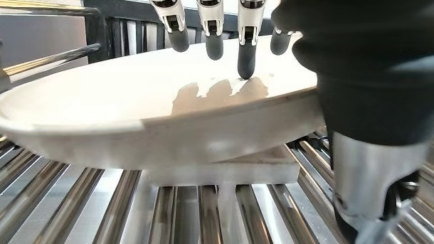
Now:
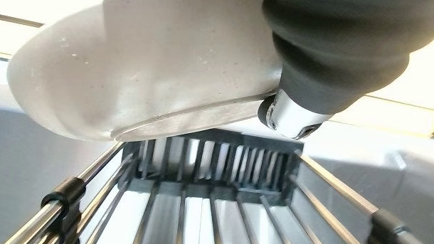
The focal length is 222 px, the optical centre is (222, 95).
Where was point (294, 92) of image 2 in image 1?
moved
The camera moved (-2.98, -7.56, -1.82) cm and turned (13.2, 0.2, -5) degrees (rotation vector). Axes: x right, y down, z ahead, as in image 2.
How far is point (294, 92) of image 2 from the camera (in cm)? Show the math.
Match in image 1: it moved, so can't triangulate
Depth by eye ≈ 8.3 cm
